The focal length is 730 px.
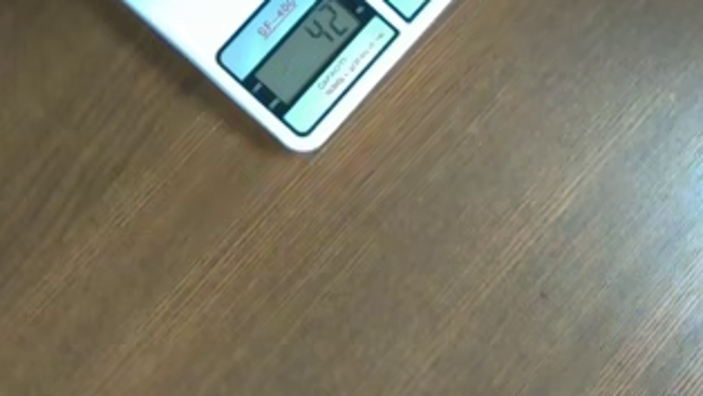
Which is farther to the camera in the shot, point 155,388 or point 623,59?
point 623,59

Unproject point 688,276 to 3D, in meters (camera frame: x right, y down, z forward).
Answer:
(0.159, 0.037, 0.351)

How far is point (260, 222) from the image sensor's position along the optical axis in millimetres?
340

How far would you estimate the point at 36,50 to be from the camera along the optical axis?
0.341 m

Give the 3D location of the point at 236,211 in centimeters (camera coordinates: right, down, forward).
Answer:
(-5.4, 0.6, 34.0)

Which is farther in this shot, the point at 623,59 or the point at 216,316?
the point at 623,59

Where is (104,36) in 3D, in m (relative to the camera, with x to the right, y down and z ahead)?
(-0.120, -0.078, 0.344)

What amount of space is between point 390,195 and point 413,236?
0.85 inches

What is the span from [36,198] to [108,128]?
0.153 ft

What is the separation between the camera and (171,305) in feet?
1.096

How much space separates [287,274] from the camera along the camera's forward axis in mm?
339

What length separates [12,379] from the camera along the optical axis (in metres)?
0.326

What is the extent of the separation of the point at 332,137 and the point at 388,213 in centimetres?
4.5

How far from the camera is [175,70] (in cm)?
34.5

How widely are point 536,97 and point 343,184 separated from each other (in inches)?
4.04

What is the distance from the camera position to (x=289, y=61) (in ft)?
1.081

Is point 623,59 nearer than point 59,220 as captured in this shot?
No

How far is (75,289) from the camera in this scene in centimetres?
33.2

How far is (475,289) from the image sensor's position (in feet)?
1.129

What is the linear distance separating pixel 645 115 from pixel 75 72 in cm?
27.6

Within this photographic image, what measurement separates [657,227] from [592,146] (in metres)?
0.049
